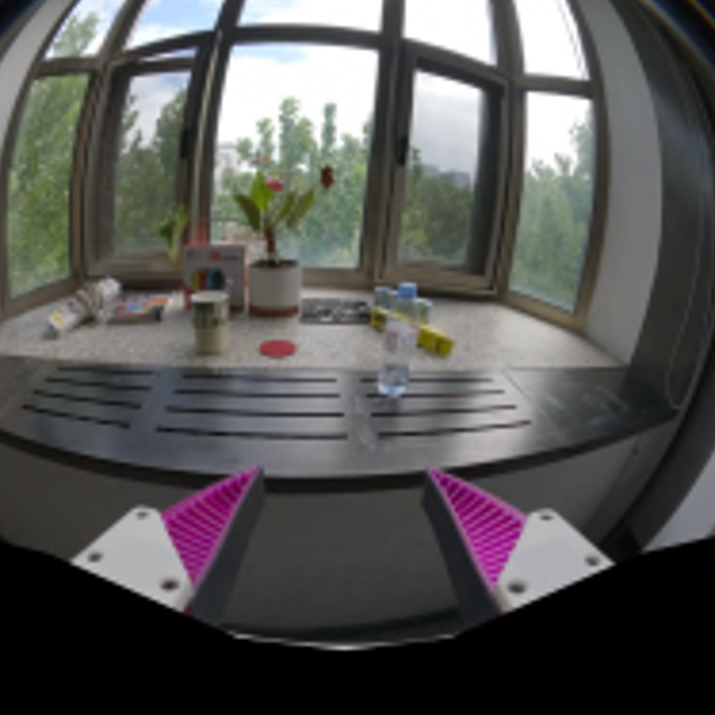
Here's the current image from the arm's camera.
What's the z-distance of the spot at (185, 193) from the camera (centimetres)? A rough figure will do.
101 centimetres or so.
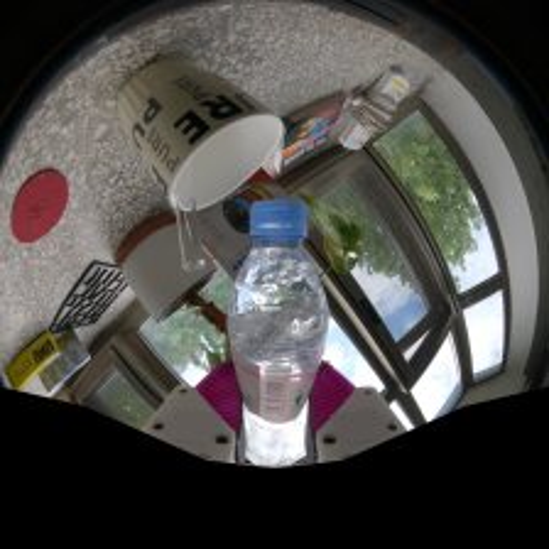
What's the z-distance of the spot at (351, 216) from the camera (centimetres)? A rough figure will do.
85 centimetres or so.
